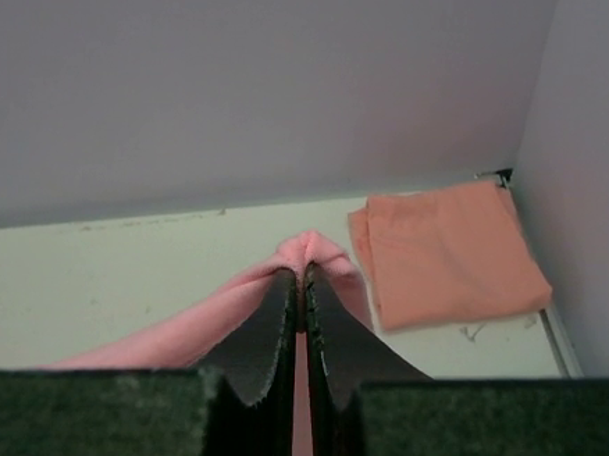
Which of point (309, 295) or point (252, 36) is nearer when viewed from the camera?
point (309, 295)

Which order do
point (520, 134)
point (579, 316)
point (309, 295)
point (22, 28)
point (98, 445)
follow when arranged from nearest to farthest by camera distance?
point (98, 445) < point (309, 295) < point (22, 28) < point (579, 316) < point (520, 134)

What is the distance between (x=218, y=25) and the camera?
2.229ft

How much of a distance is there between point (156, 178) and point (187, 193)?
58mm

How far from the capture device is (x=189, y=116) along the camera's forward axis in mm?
789

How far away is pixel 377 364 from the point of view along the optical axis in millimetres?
83

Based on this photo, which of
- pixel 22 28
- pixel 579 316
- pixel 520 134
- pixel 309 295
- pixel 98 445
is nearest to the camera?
pixel 98 445

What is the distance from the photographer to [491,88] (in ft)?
2.542

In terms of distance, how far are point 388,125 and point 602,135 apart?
303 mm

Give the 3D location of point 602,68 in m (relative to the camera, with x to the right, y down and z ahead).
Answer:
(0.331, -0.176, 0.591)

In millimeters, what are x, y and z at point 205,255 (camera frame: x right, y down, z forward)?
(-154, 41, 854)

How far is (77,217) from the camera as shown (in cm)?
94.6

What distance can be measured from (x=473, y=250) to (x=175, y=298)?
43.4 cm

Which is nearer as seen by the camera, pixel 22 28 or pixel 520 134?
pixel 22 28

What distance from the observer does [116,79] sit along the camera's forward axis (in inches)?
28.88

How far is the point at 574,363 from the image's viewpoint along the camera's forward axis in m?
0.709

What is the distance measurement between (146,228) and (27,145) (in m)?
0.220

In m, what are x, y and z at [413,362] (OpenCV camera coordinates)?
(0.140, 0.171, 0.710)

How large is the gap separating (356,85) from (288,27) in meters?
0.132

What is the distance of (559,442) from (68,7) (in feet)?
2.443

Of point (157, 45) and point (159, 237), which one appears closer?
point (157, 45)

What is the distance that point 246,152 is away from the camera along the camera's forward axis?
2.783 ft

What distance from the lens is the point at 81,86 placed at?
741mm
